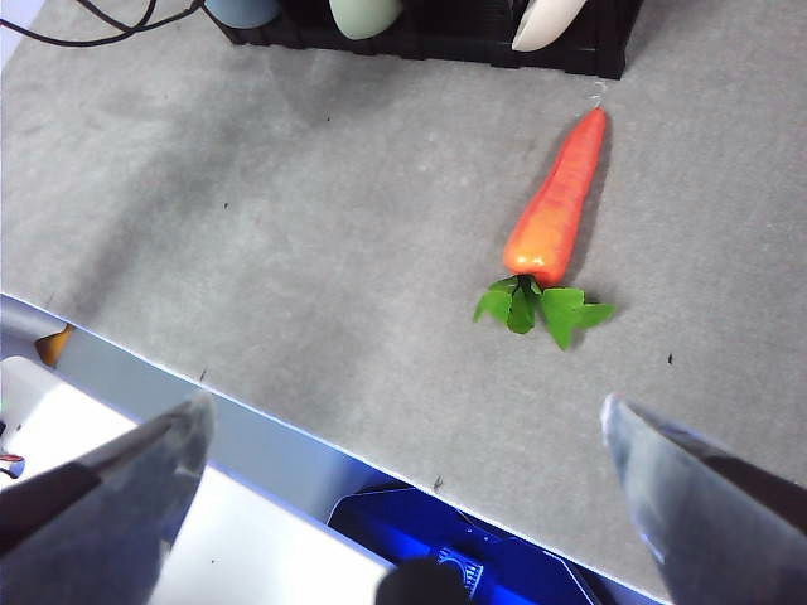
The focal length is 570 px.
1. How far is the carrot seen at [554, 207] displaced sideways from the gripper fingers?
9.2 centimetres right.
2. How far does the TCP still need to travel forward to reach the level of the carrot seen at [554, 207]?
25.2 centimetres.
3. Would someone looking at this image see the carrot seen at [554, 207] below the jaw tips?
No.
